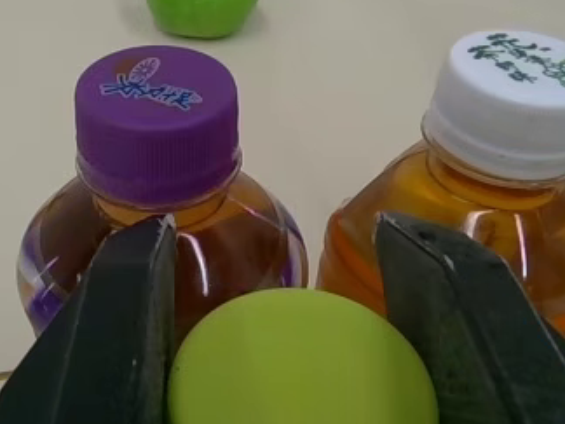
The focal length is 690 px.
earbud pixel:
not found
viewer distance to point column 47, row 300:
13.0 cm
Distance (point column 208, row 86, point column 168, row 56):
1.1 cm
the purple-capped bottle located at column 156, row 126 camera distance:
11.0 cm
